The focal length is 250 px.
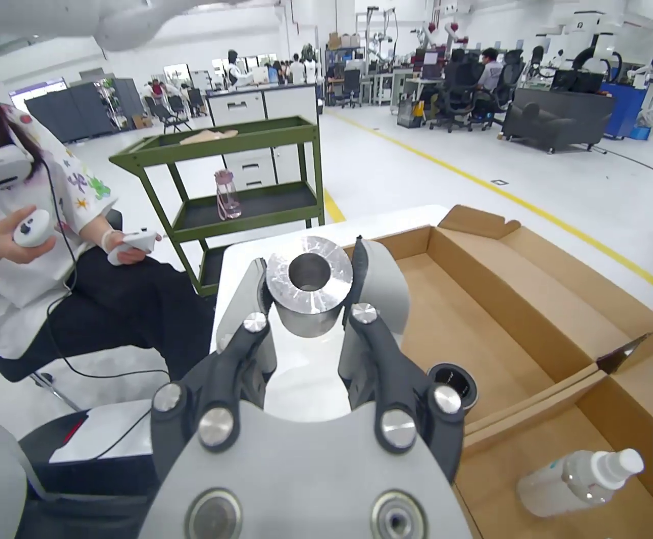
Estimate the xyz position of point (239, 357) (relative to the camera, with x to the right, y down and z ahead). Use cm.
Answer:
(-2.4, 3.1, 7.6)

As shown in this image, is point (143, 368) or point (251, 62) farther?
point (251, 62)

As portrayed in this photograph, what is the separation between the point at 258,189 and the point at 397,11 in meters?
6.279

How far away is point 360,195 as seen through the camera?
221.4 centimetres

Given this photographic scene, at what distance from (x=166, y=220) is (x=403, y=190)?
1896mm

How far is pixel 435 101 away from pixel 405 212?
4196mm

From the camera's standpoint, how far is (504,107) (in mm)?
3465

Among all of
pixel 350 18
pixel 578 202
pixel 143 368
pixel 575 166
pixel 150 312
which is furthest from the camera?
pixel 350 18

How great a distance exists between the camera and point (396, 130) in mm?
3962

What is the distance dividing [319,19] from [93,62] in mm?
4944

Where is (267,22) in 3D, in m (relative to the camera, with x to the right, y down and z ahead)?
(-1.043, -5.139, 5.042)

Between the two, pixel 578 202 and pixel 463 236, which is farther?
pixel 578 202

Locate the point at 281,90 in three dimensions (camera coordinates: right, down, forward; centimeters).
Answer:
(-23.7, -116.2, 165.2)

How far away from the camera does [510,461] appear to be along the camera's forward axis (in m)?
0.235

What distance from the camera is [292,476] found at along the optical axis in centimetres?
4.9

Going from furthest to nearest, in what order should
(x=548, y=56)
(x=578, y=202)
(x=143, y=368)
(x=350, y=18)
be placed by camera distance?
(x=350, y=18) → (x=548, y=56) → (x=578, y=202) → (x=143, y=368)

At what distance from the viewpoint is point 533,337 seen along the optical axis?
1.007 feet

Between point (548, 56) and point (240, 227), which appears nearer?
point (240, 227)

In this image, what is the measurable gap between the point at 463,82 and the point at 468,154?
1514 mm

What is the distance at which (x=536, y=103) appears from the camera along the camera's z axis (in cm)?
258.3

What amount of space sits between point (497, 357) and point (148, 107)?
23.213ft

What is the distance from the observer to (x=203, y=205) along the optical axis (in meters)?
1.312

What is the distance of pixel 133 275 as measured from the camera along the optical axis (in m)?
0.550
